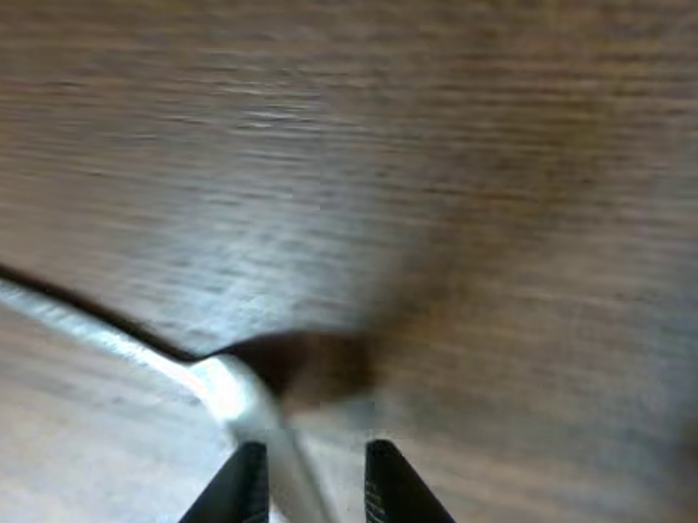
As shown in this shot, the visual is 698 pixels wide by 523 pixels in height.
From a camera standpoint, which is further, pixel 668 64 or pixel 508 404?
pixel 508 404

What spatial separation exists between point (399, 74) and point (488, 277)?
30 mm

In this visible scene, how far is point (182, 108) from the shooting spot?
8.2cm

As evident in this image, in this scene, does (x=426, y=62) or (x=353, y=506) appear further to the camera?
(x=353, y=506)

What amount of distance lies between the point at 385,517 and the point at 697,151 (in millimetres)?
58

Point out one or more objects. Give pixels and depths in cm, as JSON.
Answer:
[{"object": "silver utensil", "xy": [262, 412], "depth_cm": 10.6}]

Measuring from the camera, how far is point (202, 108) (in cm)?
8.1

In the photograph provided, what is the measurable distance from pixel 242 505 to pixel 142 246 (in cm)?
5.1

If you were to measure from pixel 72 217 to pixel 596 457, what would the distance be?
100 millimetres

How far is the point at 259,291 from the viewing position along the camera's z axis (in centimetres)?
9.5

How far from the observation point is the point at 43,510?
0.186 metres

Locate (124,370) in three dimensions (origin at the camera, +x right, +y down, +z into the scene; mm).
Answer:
(-51, 25, 123)

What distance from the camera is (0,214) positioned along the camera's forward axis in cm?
11.3

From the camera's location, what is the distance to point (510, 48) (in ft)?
0.205

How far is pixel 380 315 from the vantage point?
0.087 m

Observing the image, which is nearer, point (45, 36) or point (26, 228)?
point (45, 36)

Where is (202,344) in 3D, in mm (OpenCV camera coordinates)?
(-29, 16, 108)

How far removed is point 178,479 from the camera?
0.138 m
